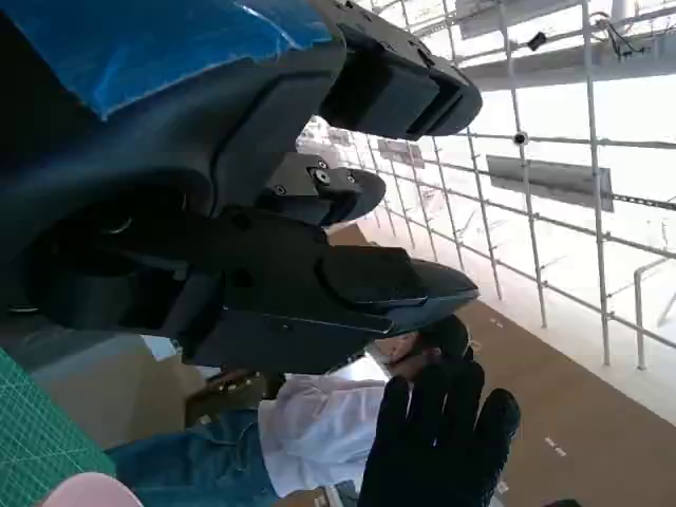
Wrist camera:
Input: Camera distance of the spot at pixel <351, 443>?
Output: Roughly 0.813 metres.
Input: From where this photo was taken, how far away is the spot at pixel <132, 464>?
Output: Roughly 0.778 metres.
